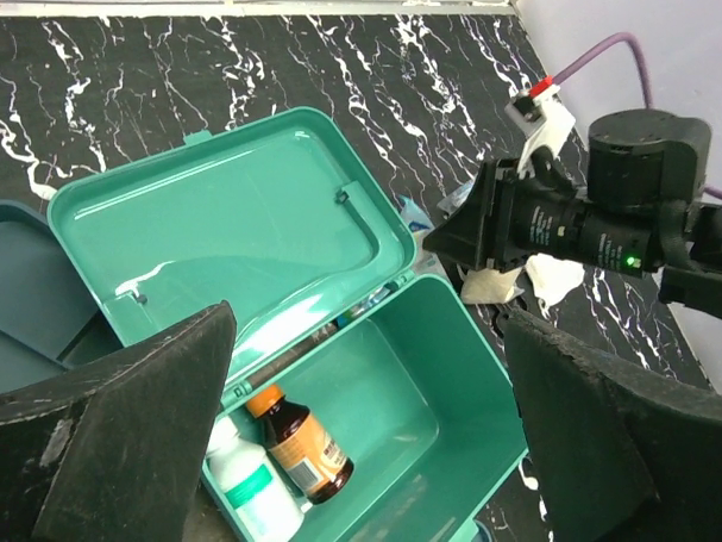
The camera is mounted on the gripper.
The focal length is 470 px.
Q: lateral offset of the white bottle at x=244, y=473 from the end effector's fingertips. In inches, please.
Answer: 3.5 inches left
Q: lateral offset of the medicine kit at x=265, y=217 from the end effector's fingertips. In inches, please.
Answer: 3.1 inches left
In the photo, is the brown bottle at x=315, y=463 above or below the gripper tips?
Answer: below
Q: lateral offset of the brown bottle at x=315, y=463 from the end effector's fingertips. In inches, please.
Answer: 1.6 inches left
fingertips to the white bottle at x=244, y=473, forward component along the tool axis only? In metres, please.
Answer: 0.014 metres
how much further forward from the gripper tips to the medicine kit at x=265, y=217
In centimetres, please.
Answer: 16.8 centimetres
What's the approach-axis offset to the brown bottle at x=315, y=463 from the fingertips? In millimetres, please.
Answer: 27 millimetres
